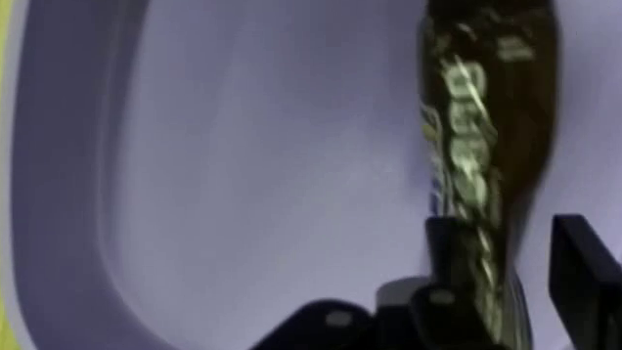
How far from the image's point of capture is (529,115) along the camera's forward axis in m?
0.166

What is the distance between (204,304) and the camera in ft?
0.731

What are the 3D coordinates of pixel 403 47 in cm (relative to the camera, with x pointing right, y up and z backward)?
(2.5, 3.4, -18.8)

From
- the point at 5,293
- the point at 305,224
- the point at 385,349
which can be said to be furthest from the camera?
the point at 305,224

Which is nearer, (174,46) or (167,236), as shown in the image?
(174,46)

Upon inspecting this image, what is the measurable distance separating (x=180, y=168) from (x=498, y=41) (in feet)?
0.310

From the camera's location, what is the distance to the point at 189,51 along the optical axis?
0.628 feet

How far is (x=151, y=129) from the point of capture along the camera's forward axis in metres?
0.200

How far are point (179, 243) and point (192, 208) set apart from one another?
0.012m

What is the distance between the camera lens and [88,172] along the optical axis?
7.93 inches

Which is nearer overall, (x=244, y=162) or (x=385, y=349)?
(x=385, y=349)

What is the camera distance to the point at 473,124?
165 mm

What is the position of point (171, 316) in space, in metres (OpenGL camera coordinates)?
(-0.042, -0.044, -0.225)

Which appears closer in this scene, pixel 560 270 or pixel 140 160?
pixel 560 270

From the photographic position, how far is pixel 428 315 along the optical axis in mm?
116

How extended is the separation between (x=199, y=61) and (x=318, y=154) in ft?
0.134

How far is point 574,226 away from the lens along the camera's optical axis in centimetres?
14.6

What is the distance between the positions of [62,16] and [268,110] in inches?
2.21

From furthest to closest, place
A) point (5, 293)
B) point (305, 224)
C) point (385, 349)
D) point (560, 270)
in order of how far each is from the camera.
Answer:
1. point (305, 224)
2. point (5, 293)
3. point (560, 270)
4. point (385, 349)

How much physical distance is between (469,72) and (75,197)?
11.1 cm

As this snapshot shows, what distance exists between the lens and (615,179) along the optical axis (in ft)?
0.658

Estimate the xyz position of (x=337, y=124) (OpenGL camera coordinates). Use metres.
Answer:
(0.008, 0.014, -0.198)
